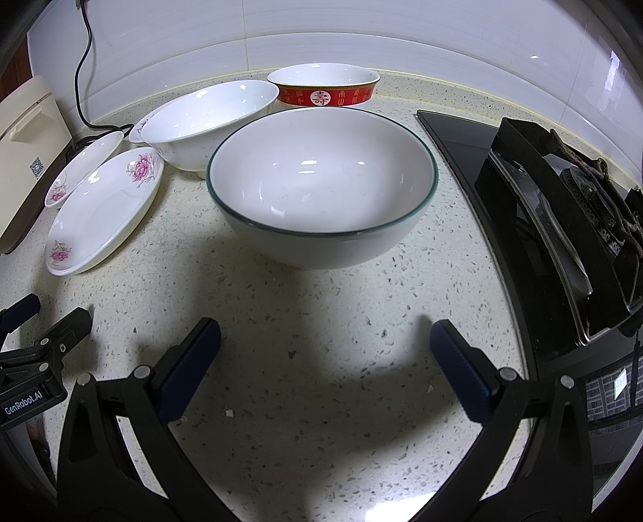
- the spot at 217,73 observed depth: 239 millimetres.
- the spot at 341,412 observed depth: 93 millimetres.
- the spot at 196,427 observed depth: 83 millimetres.
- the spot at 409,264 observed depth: 138 millimetres.
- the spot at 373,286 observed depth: 130 millimetres.
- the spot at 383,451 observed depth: 81 millimetres.
